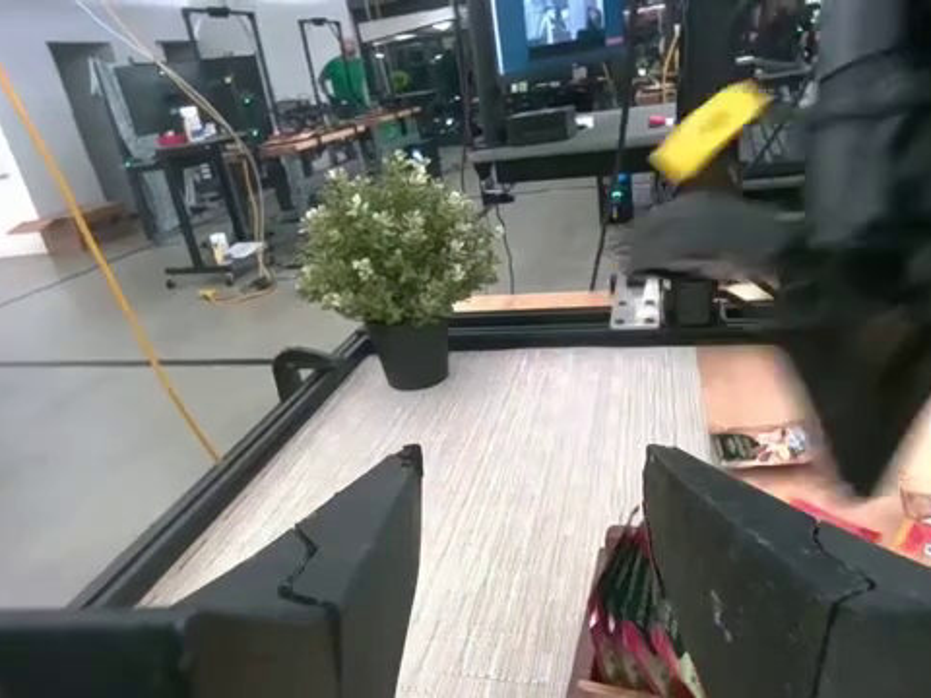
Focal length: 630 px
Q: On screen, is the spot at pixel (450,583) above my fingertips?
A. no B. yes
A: A. no
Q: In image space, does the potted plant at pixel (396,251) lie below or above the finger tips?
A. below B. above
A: B. above
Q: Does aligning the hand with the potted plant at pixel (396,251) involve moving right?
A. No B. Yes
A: A. No
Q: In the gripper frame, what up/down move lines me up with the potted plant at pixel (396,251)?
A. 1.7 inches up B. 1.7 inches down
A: B. 1.7 inches down
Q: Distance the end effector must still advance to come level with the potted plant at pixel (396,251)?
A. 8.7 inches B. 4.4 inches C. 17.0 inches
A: C. 17.0 inches
